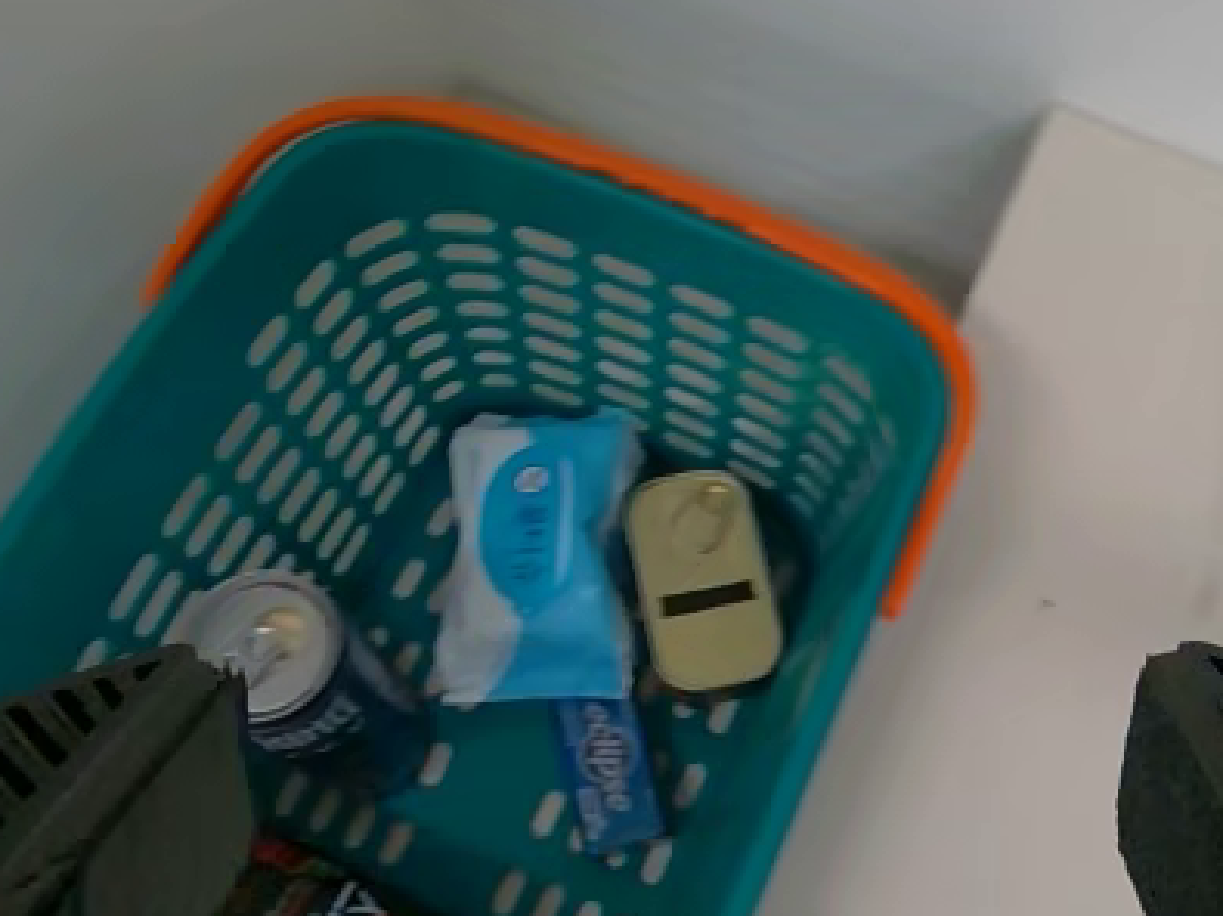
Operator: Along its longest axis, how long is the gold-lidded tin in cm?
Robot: 10.3
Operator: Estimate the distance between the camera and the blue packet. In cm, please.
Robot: 52.7
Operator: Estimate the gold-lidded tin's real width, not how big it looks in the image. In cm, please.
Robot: 6.1
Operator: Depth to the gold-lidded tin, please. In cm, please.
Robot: 54.0
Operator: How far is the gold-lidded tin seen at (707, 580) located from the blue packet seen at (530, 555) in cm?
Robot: 7.8
